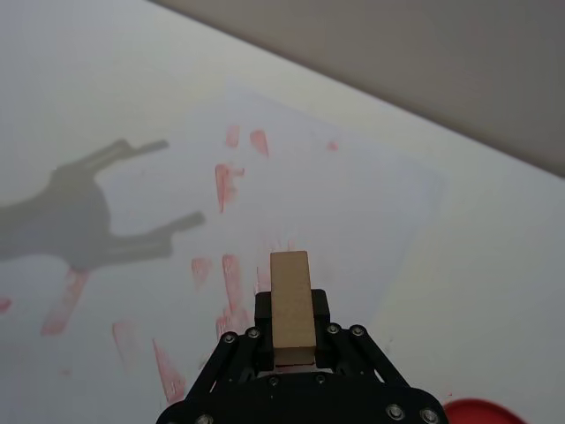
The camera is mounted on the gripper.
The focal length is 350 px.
what depth is the spot at (252, 57) at Answer: 34.7 cm.
what depth is the spot at (41, 285) at Answer: 21.9 cm.
what depth is the spot at (480, 20) at Answer: 27.9 cm.
